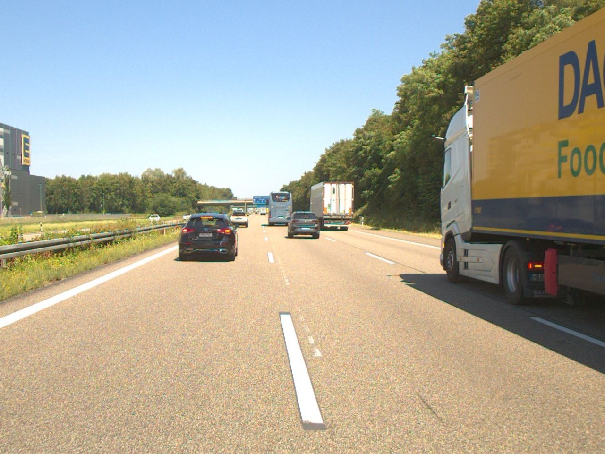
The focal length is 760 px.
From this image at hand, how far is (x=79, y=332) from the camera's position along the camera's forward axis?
9.58 m

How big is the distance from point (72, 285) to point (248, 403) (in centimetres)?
1023

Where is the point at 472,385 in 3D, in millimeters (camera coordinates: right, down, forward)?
(1499, 1334, 6875)

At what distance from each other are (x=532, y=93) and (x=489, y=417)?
764cm

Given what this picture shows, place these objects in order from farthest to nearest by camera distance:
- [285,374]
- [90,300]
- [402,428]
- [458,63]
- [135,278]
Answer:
[458,63] → [135,278] → [90,300] → [285,374] → [402,428]

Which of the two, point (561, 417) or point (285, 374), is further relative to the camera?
point (285, 374)

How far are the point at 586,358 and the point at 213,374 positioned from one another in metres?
4.01

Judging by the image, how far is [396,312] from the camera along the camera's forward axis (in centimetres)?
1173

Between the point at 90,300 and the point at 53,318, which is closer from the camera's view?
the point at 53,318

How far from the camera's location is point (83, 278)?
17.1 m

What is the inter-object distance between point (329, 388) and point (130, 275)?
39.5 feet

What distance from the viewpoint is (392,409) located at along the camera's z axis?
6079 mm

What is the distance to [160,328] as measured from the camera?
32.5ft

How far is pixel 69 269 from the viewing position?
18.1m

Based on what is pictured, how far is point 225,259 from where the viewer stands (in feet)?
79.7

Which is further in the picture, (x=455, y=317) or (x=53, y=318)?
(x=455, y=317)

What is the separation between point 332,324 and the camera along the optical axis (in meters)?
10.4

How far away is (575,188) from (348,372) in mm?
5135

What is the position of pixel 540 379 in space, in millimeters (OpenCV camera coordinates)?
(2171, 1326, 7124)

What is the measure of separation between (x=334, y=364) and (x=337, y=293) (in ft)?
21.9

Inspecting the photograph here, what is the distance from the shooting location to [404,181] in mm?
74804

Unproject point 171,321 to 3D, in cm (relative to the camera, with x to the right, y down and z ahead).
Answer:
(-184, 125, 1060)

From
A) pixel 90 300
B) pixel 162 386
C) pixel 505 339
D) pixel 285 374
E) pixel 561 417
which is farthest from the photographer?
pixel 90 300
